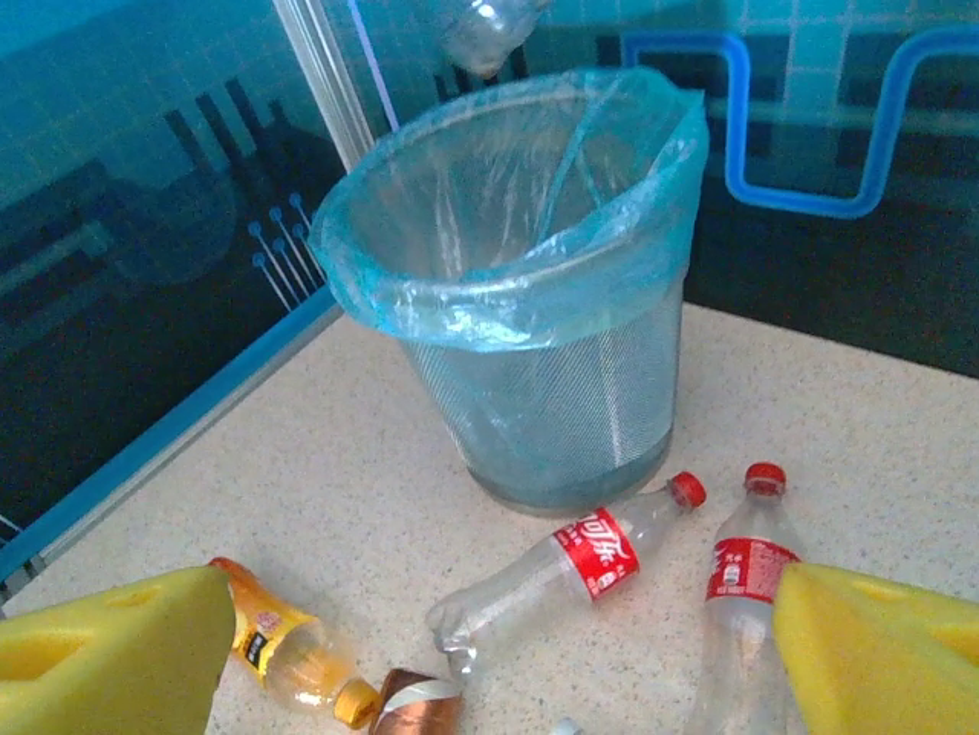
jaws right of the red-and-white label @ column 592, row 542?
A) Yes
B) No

B

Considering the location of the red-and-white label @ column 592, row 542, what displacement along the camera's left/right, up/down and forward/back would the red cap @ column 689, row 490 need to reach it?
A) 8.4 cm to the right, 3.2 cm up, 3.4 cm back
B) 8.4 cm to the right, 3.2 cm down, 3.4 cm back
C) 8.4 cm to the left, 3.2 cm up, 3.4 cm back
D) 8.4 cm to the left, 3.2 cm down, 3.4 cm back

D

